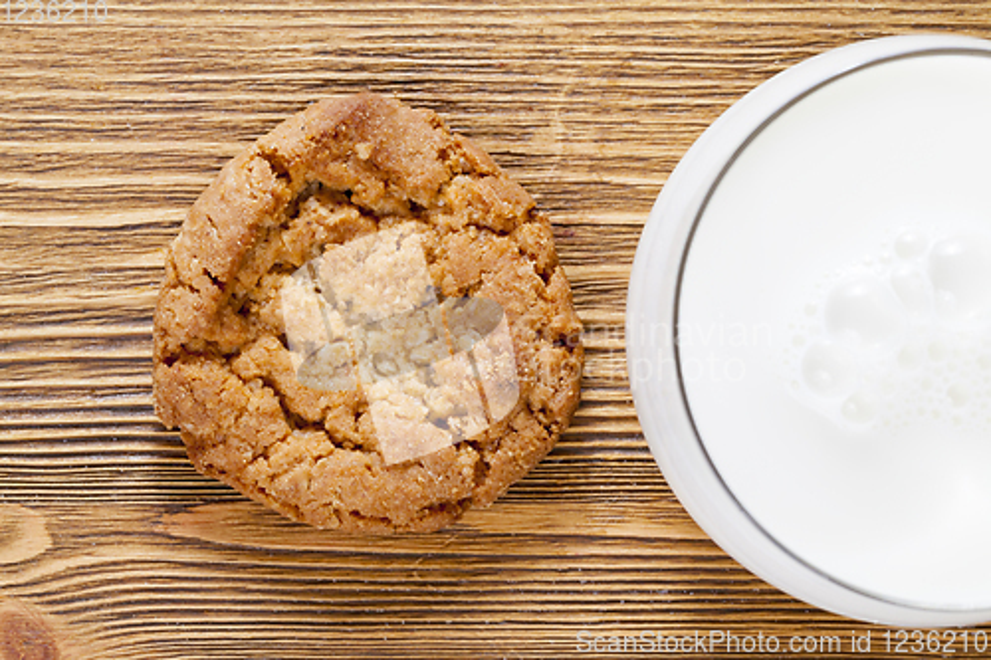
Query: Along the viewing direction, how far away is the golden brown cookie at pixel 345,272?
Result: 6.6 inches.
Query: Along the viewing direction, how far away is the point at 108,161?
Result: 7.1 inches.
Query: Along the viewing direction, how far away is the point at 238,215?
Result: 6.5 inches.
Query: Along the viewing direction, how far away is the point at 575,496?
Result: 7.1 inches.
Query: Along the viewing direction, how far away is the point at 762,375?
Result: 5.1 inches.
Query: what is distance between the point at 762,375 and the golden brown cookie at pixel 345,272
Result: 2.6 inches.
